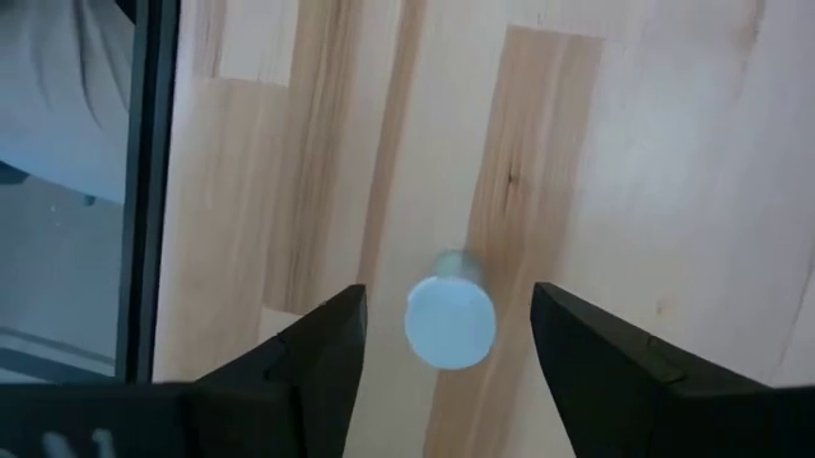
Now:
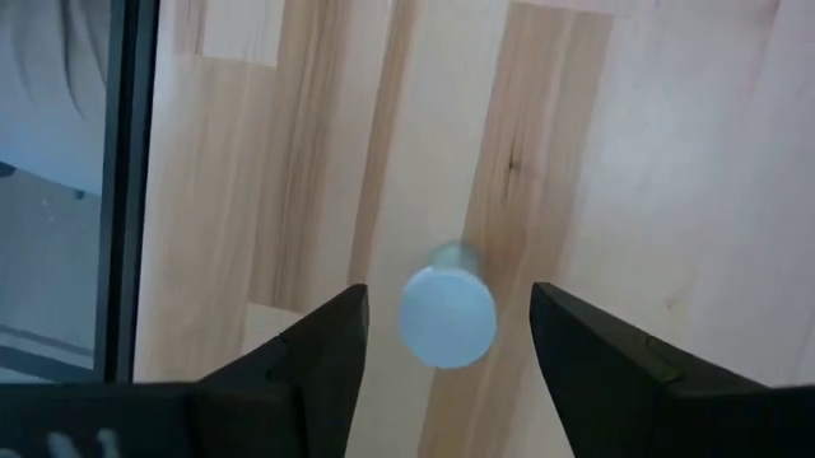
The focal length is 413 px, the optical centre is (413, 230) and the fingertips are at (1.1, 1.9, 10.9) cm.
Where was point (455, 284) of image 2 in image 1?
[457, 291]
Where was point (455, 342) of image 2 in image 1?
[457, 345]
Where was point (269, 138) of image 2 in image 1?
[282, 152]
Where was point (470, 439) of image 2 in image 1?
[472, 438]
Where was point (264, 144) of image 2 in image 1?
[277, 158]
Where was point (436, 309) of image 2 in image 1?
[439, 315]
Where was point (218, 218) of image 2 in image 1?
[234, 227]
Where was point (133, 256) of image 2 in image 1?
[153, 262]
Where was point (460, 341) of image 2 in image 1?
[462, 343]
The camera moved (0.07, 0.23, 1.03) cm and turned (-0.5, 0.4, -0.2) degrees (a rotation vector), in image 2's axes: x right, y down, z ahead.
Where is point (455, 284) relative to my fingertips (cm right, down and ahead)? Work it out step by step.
Match in image 1: (457, 291)
Lens distortion: small
Corrected for the turn = (457, 291) rotated by (0.5, -0.4, 0.2) degrees = (454, 287)
Parallax in y = 287 - 284 = 3 px, too small to triangulate
Depth by eye ~ 10.7 cm
Right of the camera = (x - centre x) * depth / focal length = (455 - 413) * 10.7 / 413 = 1.1 cm
Down from the camera = (y - centre y) * depth / focal length = (284 - 230) * 10.7 / 413 = 1.4 cm
Offset = (right, down, depth) - fingertips = (1.1, 1.4, 10.7) - (1.1, 1.9, 10.9) = (0.0, -0.5, -0.2) cm
Would closing now pinch that exact spot? yes
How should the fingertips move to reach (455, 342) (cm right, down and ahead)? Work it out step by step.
Match in image 1: (457, 345)
Lens distortion: small
Corrected for the turn = (457, 345) rotated by (0.5, -0.4, 0.2) degrees = (454, 341)
Parallax in x = 454 - 455 = -1 px, too small to triangulate
Depth by eye ~ 10.7 cm
Right of the camera = (x - centre x) * depth / focal length = (455 - 413) * 10.7 / 413 = 1.1 cm
Down from the camera = (y - centre y) * depth / focal length = (342 - 230) * 10.7 / 413 = 2.9 cm
Offset = (right, down, depth) - fingertips = (1.1, 2.9, 10.7) - (1.1, 1.9, 10.9) = (0.0, 1.0, -0.2) cm
Would closing now pinch that exact spot? yes
